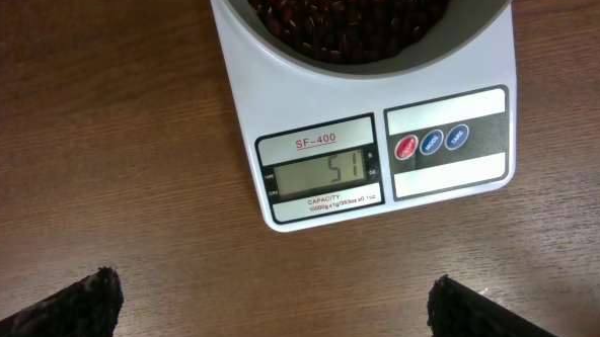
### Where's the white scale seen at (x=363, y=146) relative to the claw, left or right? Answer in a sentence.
Compared with the jaws, the white scale seen at (x=363, y=146) is off to the right.

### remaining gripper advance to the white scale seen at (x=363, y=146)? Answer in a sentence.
In the pointing direction, the distance still to close between the jaws and the white scale seen at (x=363, y=146) is 11 centimeters.

